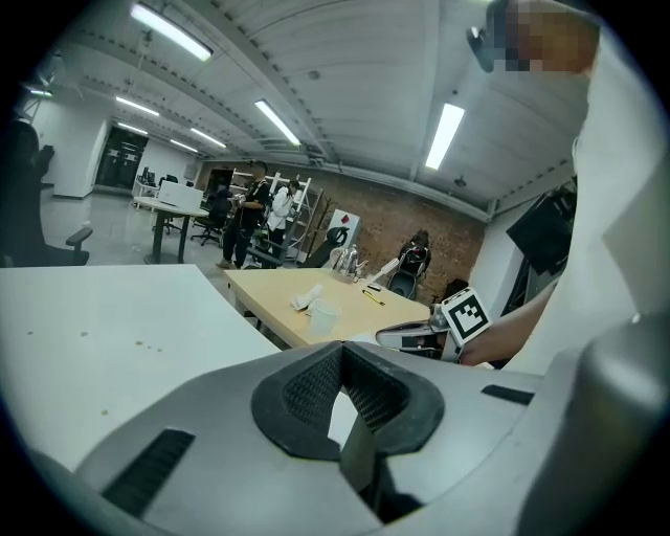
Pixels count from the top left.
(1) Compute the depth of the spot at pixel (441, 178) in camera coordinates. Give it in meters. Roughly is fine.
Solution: 2.6 metres
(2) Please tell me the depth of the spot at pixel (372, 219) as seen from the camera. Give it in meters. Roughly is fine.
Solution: 3.4 metres
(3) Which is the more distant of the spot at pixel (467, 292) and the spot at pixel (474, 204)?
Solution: the spot at pixel (474, 204)
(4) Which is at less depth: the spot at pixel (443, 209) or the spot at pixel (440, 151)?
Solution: the spot at pixel (440, 151)
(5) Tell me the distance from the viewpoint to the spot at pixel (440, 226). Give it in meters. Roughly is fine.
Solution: 3.0 metres
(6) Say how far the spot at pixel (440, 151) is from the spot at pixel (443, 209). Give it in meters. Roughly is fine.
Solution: 1.8 metres
